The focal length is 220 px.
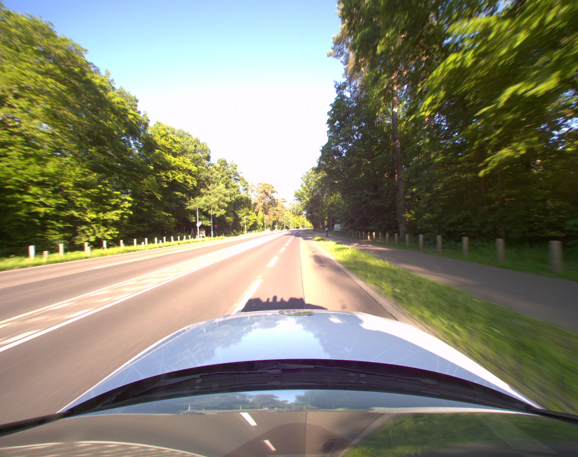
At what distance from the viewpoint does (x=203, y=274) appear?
7.48 metres

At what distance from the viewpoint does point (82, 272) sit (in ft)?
26.3

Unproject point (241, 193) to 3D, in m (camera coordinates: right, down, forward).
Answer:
(-14.56, -9.42, 61.27)

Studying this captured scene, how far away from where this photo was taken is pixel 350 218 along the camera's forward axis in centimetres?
3104

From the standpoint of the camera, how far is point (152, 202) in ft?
110

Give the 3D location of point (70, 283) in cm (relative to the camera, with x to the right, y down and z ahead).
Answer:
(-663, 166, 643)

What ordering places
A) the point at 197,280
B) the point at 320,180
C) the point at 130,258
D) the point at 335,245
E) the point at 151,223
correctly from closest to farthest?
the point at 197,280 → the point at 130,258 → the point at 335,245 → the point at 320,180 → the point at 151,223

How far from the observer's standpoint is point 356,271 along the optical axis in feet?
25.1

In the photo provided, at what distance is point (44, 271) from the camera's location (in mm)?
8559

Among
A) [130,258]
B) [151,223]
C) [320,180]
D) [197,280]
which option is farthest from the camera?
[151,223]

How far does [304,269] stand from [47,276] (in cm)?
887

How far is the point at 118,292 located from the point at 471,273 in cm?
973

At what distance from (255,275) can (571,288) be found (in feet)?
25.1

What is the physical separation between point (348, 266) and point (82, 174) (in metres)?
21.9

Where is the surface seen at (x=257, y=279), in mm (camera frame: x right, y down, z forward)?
(-1067, 1569, 6566)

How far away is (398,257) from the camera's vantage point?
1014 cm

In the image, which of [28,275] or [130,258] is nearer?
[28,275]

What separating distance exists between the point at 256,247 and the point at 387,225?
1358 cm

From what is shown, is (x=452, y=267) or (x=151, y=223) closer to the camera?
(x=452, y=267)

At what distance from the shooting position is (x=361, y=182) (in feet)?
74.6

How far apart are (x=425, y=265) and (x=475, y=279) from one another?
2271 millimetres

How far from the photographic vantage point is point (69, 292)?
5.43m
